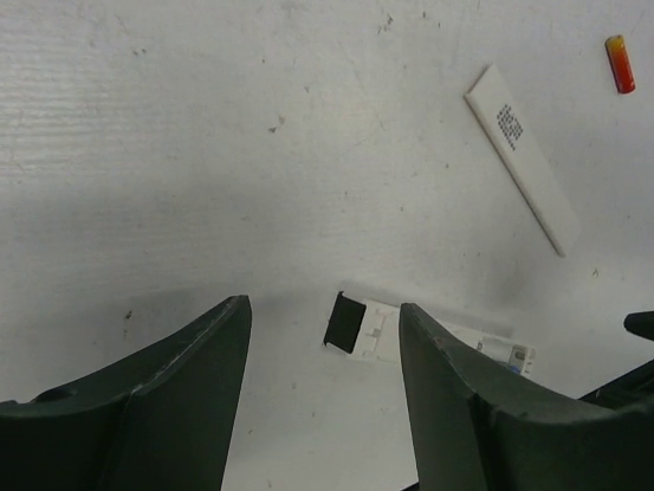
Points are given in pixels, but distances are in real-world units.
Report the point-to-point distance between point (329, 214) and point (375, 76). Roughly is fine.
Answer: about 72 mm
Is point (136, 391) nearer the camera than point (505, 15), or is it the reverse?
Answer: point (136, 391)
Between point (543, 210) and point (282, 381), what's the distance? Roughly is fine.
Answer: about 208 mm
Tell me if point (282, 381) is nearer to the camera than 560 mm.
Answer: yep
